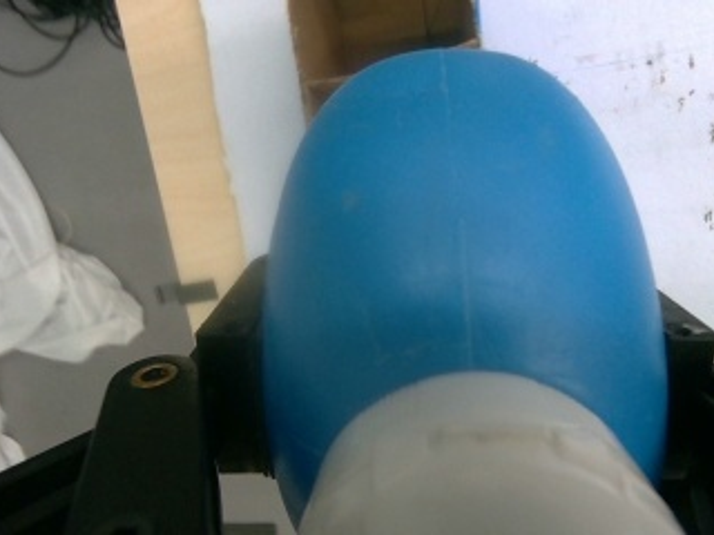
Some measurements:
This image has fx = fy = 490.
depth at the box near (382,39) (millimeters):
404
the spot at (362,253) to the box near (382,39) dist (millimeters):
386
the bottle near (458,257) depth value (millimeters):
65
the spot at (65,195)/the spot at (436,322) closer to camera:
spot at (436,322)
the spot at (351,395) depth (from camera) (millimeters):
66
the spot at (362,253) depth estimate (millimeters):
68
estimated 3D distance, the bottle near (458,257) to the spot at (637,61) (millimeters):
410
sensor-to-spot at (498,224) distance (millimeters):
66
